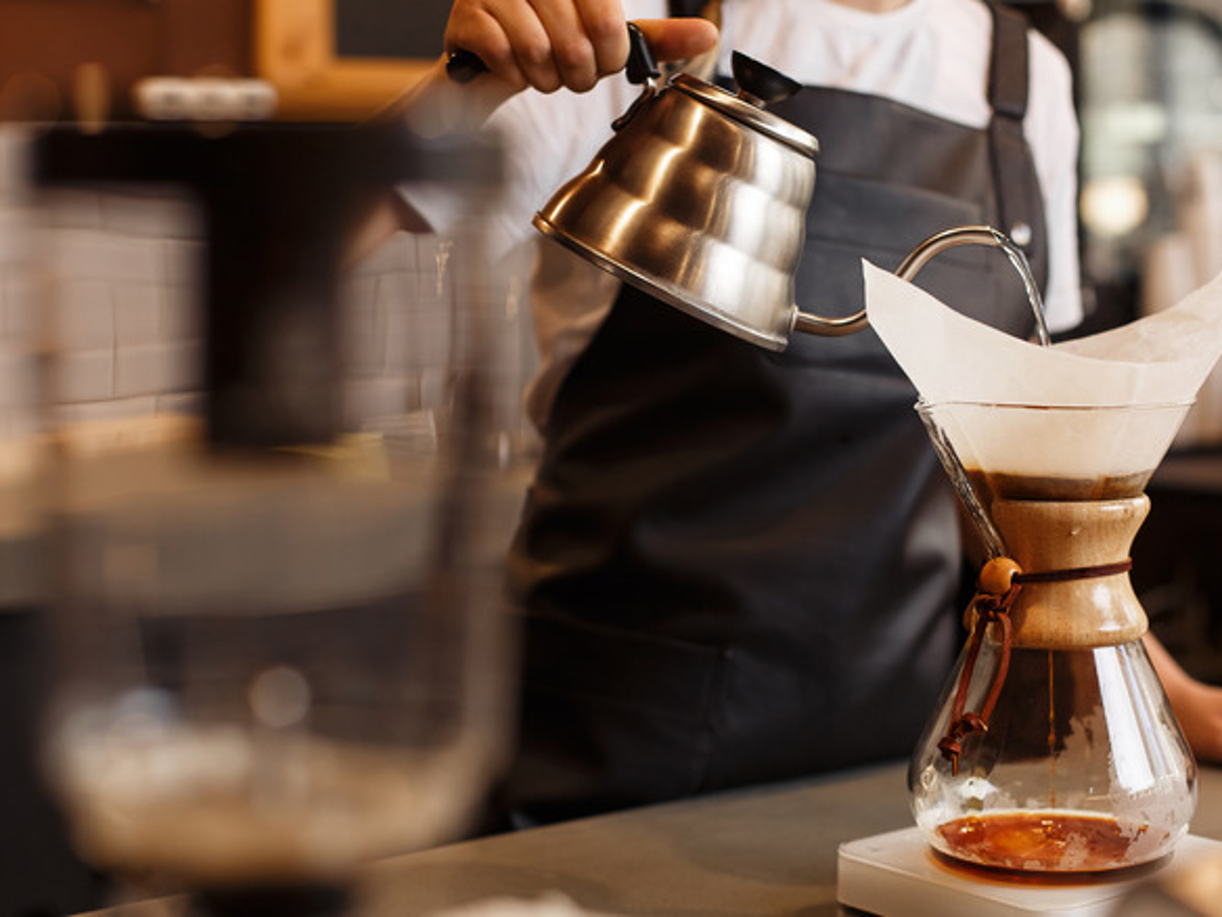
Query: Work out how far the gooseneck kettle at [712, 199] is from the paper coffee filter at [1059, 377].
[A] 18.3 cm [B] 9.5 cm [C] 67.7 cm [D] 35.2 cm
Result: [A] 18.3 cm
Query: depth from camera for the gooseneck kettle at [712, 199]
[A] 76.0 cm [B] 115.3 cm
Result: [B] 115.3 cm
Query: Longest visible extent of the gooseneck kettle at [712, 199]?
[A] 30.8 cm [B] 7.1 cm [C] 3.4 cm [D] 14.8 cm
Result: [A] 30.8 cm
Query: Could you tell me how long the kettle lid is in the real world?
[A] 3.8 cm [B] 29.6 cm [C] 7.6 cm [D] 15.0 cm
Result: [C] 7.6 cm
